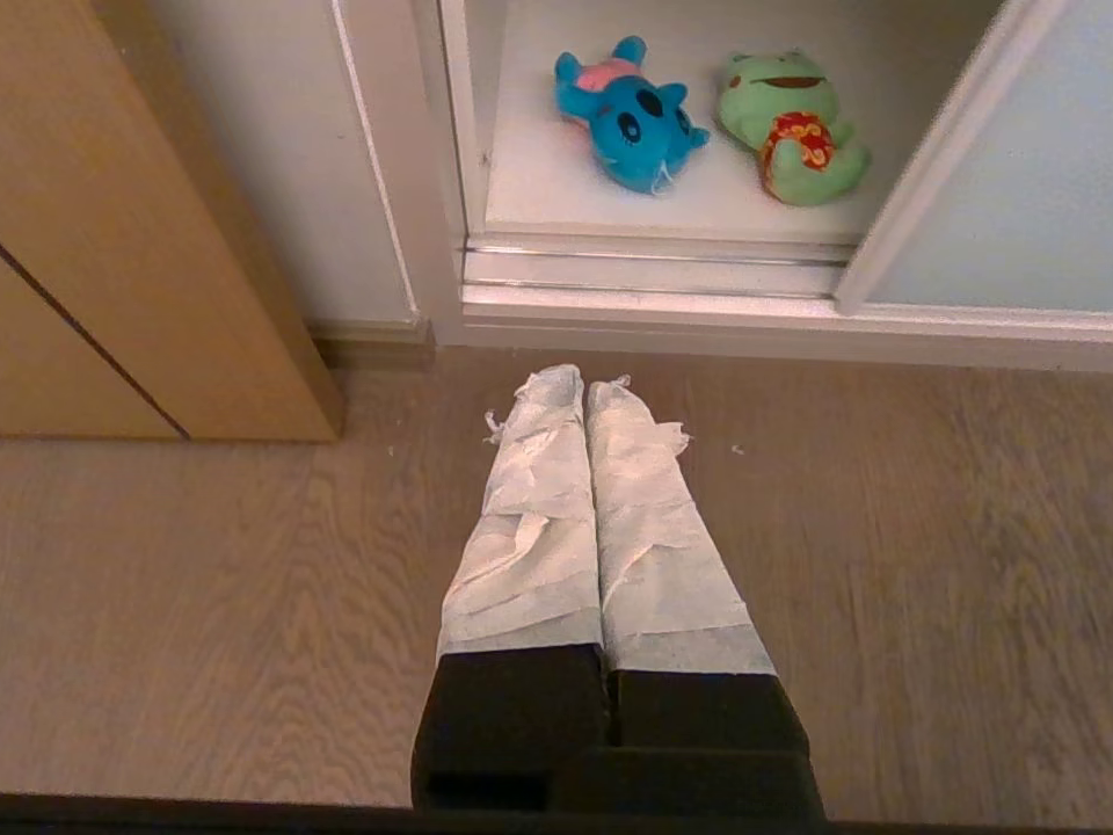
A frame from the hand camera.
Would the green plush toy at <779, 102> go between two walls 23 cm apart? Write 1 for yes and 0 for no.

1

